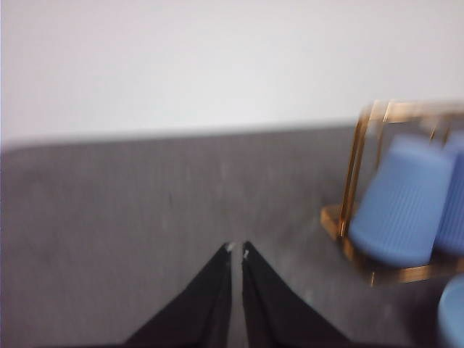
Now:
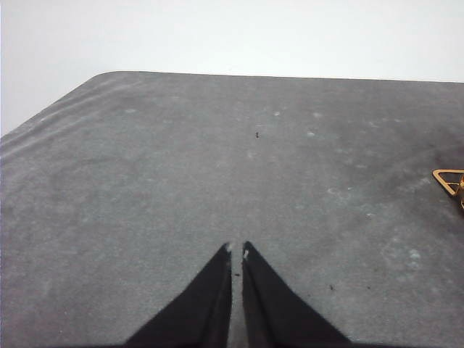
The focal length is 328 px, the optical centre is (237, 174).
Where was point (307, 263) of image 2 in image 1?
hidden
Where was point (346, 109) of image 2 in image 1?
[248, 162]
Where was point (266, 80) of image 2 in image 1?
[175, 138]
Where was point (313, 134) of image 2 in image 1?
[222, 192]
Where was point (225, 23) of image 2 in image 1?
[127, 92]
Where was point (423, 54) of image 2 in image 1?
[304, 103]
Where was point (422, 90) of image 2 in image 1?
[308, 133]
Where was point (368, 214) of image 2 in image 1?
hidden
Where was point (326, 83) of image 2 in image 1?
[229, 136]
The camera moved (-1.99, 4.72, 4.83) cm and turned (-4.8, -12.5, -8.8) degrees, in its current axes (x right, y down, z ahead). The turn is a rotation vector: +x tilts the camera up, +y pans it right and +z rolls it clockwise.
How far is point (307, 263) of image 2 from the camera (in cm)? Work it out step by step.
Match in image 1: hidden, so can't triangulate
Estimated depth ≈ 27.0 cm
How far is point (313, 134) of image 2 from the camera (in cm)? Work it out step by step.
Match in image 1: (222, 192)
Lens distortion: small
Without the rotation = (222, 192) rotated by (4.8, 12.5, 8.8) degrees = (293, 168)
Disparity in y = 168 − 134 = 34 px
Pixels from centre = 168 − 174 = -6 px
Depth = (focal length × move down − pixels from centre × move ahead) / disparity = (328 × 4.72 − (-6) × 4.83) / 34 = (1548.16 − (-28.98)) / 34 = 1577.14 / 34 = 46.4 cm
